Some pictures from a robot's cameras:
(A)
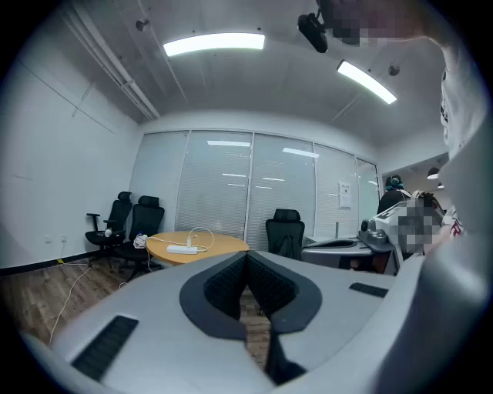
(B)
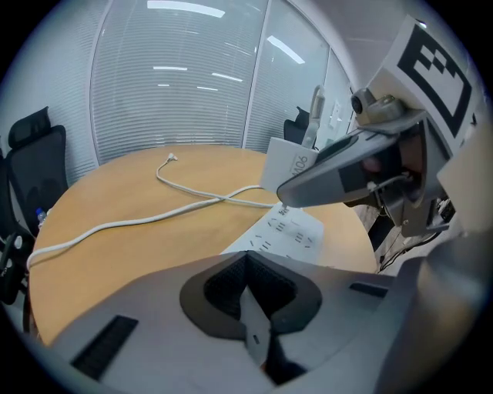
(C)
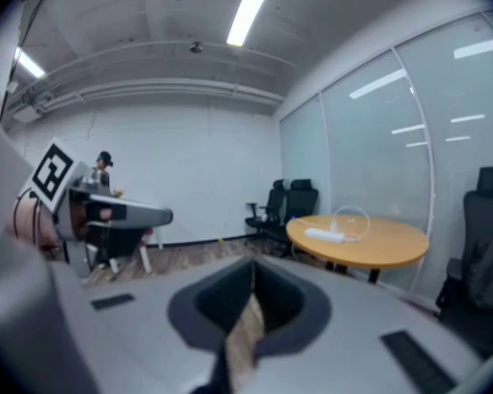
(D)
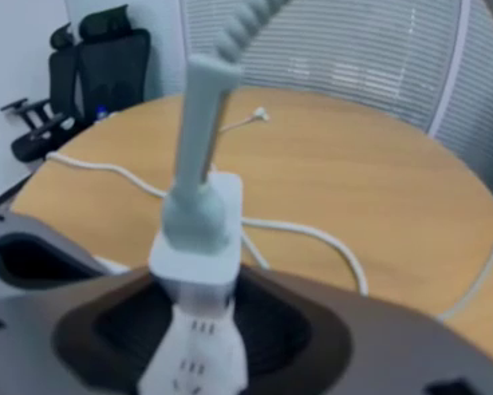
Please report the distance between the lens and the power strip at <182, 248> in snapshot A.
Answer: The power strip at <182, 248> in snapshot A has a depth from the camera of 0.73 meters.
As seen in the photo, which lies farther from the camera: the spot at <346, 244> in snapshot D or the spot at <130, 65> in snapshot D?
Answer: Between the spot at <346, 244> in snapshot D and the spot at <130, 65> in snapshot D, the more distant from the lens is the spot at <130, 65> in snapshot D.
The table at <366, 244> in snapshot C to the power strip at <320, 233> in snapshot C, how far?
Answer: From the table at <366, 244> in snapshot C to the power strip at <320, 233> in snapshot C it is 0.25 meters.
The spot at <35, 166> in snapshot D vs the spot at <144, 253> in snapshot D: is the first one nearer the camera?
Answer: Nope.
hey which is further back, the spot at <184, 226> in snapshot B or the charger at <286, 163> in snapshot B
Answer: Out of the spot at <184, 226> in snapshot B and the charger at <286, 163> in snapshot B, the one further from the camera is the spot at <184, 226> in snapshot B.
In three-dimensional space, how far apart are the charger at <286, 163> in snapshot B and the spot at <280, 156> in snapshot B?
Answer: distance from the charger at <286, 163> in snapshot B to the spot at <280, 156> in snapshot B is roughly 0.01 meters
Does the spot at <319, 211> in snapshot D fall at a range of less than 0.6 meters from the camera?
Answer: Yep.
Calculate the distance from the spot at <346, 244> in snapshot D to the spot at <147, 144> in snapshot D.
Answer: Measured point to point, the spot at <346, 244> in snapshot D and the spot at <147, 144> in snapshot D are 0.36 meters apart.
